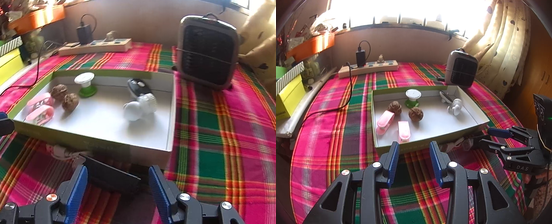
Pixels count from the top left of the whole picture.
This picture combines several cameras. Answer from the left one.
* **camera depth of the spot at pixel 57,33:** 55cm
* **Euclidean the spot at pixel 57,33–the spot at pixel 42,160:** 65cm
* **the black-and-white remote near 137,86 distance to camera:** 22cm
